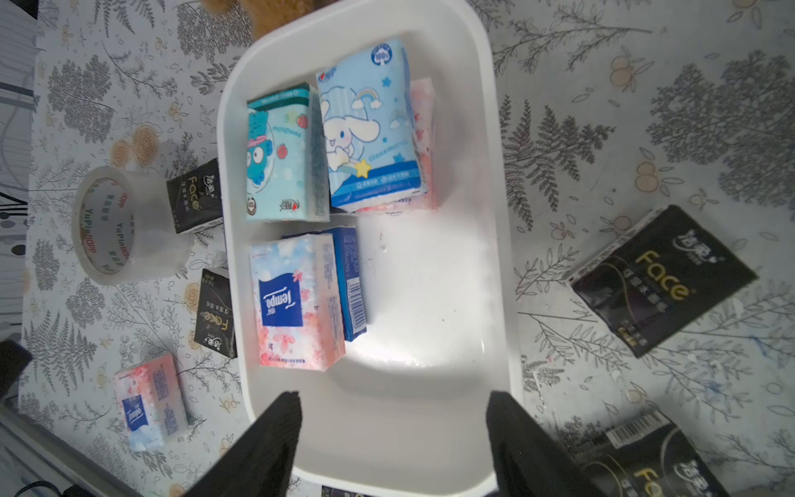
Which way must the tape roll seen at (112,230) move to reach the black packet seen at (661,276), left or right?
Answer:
right
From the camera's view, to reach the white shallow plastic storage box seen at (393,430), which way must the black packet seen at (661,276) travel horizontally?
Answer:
left
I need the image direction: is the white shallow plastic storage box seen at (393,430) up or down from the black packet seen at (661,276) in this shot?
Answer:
down
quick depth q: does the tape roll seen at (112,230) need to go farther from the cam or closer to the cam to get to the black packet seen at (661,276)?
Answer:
closer
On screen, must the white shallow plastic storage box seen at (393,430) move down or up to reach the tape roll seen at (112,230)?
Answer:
up
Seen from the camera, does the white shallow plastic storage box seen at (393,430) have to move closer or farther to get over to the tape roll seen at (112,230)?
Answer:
farther
